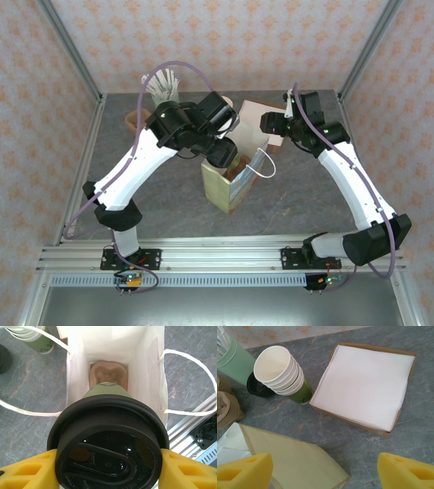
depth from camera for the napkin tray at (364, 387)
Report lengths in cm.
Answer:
Approx. 35.5cm.
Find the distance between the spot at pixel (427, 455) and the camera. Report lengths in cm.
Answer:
Approx. 31.1cm.
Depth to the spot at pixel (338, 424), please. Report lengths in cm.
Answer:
Approx. 38.9cm.
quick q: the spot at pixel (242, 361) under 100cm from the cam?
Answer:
Yes.
